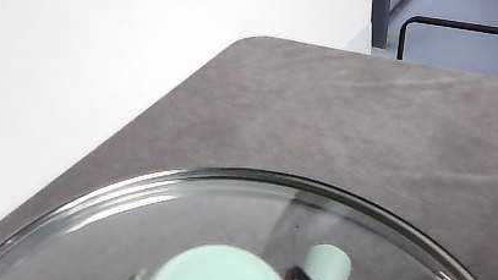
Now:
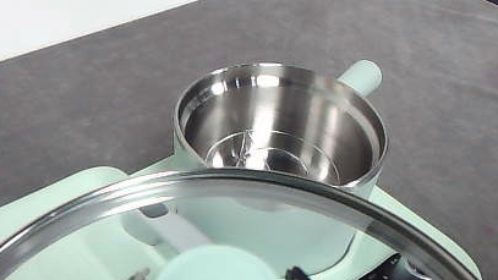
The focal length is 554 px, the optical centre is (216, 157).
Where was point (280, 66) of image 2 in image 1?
out of view
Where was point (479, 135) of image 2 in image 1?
[465, 245]
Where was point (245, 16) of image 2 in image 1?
[147, 161]
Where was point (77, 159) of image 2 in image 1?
out of view
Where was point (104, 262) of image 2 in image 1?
out of view
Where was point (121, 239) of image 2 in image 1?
out of view
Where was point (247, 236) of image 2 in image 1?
out of view
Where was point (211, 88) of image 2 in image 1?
out of view
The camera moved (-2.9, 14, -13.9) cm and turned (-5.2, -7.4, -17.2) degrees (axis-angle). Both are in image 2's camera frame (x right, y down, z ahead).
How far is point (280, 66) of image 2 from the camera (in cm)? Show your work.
In image 1: out of view, so can't triangulate
Depth ≈ 46.6 cm
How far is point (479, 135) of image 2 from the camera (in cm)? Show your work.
In image 1: (465, 245)
Lens distortion: small
Without the rotation = (465, 245) rotated by (5.2, 7.4, 17.2) degrees = (518, 283)
Shift in y = 283 - 135 = 148 px
Pixels from centre = 283 - 157 = 126 px
Depth = (focal length · move down - pixels from centre · move ahead) / shift = (554 · 14 - 126 · (-13.9)) / 148 = (7756 - (-1751.4)) / 148 = 9507.4 / 148 = 64.2 cm
